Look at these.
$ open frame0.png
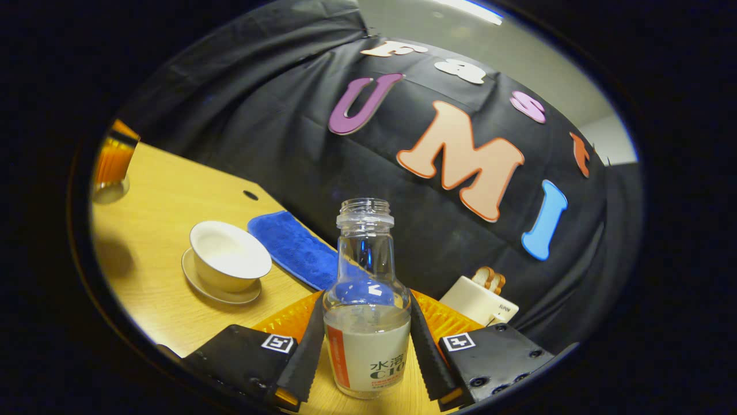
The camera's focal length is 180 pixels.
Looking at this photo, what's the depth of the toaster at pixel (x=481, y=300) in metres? Close to 0.267 m.
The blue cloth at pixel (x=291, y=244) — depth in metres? It's about 0.345 m away.
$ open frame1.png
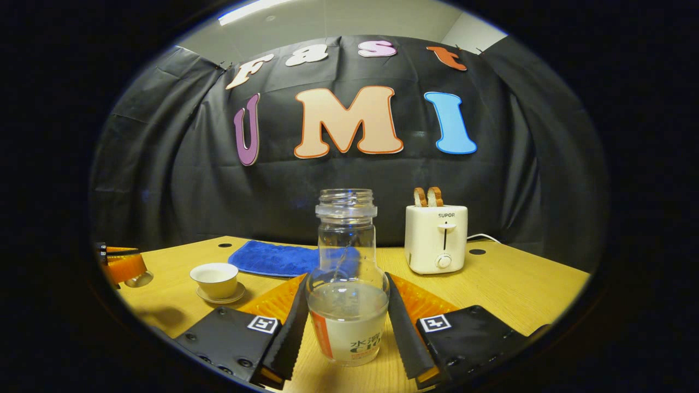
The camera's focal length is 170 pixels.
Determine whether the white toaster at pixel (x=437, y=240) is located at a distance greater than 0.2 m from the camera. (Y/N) Y
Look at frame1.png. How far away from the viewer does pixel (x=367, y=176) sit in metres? The camera is 0.497 m from pixel (x=367, y=176).
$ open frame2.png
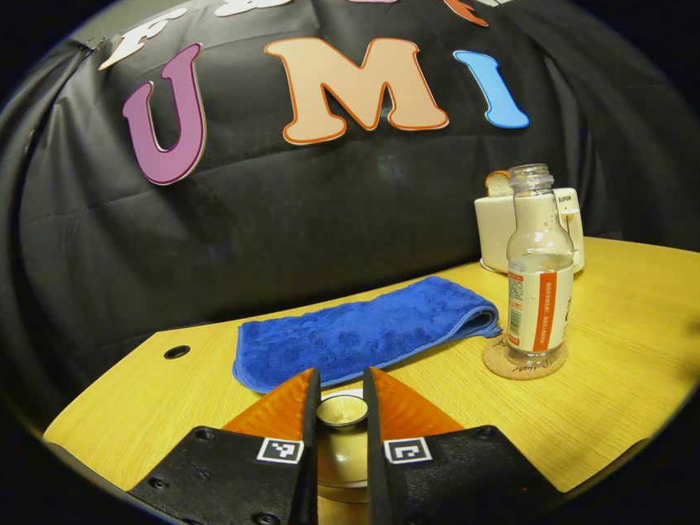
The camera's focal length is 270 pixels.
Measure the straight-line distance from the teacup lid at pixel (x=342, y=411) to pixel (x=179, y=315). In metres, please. It's about 0.545 m.
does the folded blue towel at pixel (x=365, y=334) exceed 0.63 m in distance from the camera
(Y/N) N
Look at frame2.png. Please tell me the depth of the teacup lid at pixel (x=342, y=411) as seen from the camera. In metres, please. I'd estimate 0.104 m.
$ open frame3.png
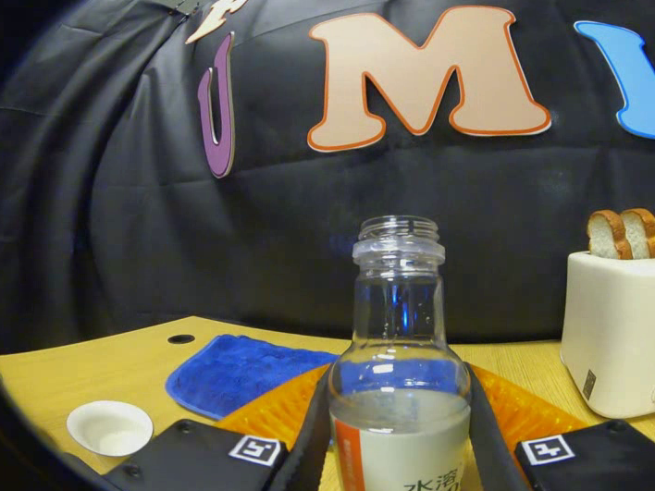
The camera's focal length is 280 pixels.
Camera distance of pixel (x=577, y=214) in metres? About 0.269 m.
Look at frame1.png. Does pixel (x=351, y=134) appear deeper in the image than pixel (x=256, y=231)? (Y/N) N
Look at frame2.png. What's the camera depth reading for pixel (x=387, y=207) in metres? Its depth is about 0.499 m.
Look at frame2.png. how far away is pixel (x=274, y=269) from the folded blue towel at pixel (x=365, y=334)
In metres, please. ~0.280 m
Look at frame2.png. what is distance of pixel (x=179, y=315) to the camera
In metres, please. 0.494 m.
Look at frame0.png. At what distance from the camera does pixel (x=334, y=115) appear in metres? Estimated at 0.477 m.
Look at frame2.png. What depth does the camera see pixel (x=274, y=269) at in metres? Pixel (x=274, y=269) sits about 0.505 m away.
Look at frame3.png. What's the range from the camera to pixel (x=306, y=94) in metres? Approximately 0.413 m.
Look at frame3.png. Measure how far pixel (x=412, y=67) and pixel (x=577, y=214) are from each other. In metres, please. Roughly 0.357 m in a straight line.
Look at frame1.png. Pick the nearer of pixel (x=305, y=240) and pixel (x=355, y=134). Looks like pixel (x=355, y=134).
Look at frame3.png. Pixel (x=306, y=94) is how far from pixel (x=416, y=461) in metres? They're about 0.523 m apart.
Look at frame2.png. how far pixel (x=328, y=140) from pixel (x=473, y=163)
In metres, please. Estimated: 0.315 m.
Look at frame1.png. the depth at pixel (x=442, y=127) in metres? Somewhere near 0.418 m.
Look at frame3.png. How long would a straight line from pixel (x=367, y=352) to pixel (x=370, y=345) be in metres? It's about 0.004 m.
